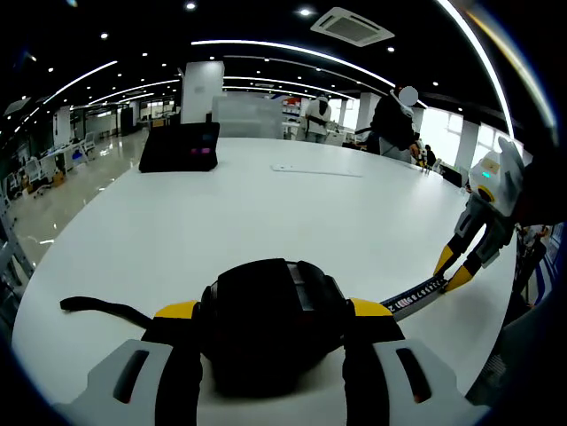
what is distance of pixel 284,202 to the camera
Answer in centimeters. Roughly is fine.
35 cm
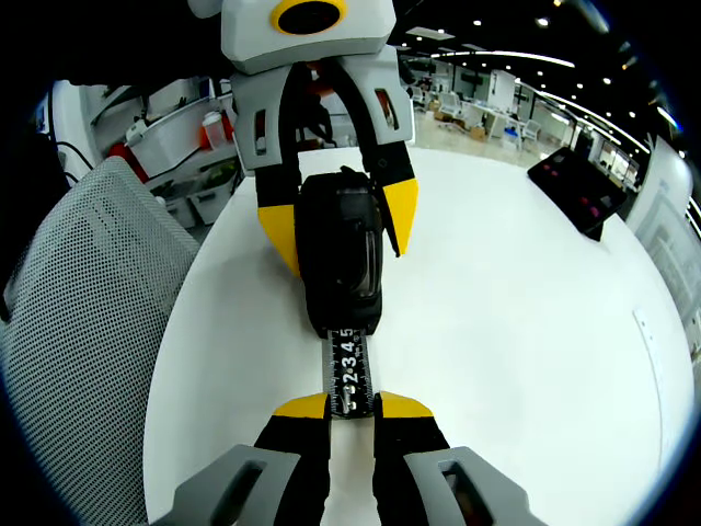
what is distance of pixel 440,164 to the camera
Answer in centimeters. Roughly is fine.
35 cm
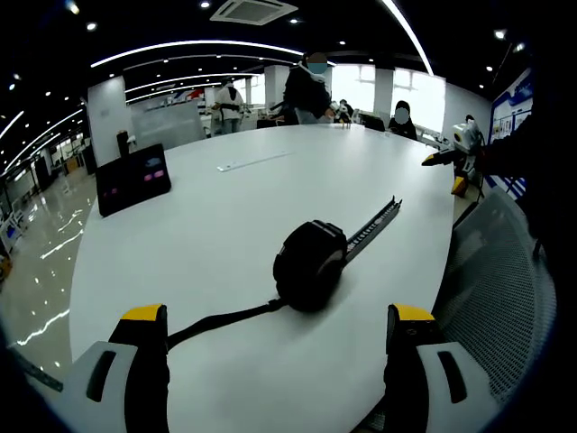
what is distance of pixel 419,112 to the camera
Answer in centimeters. Roughly is fine.
362 cm
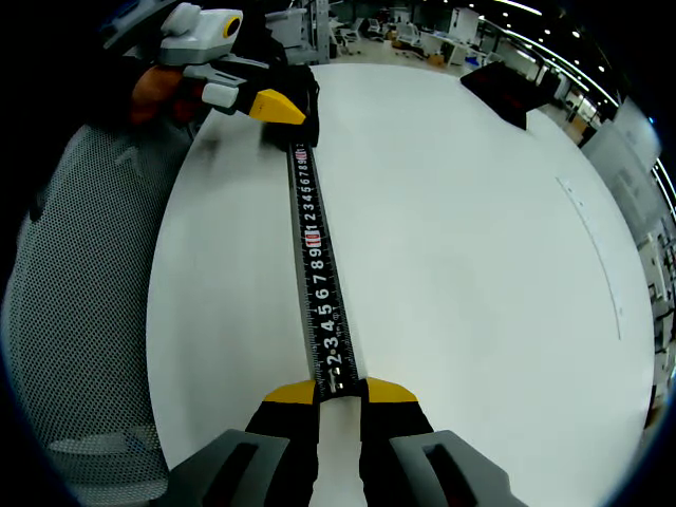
what is distance of pixel 372,269 to the camera
Answer in centimeters. Roughly is fine.
15 cm
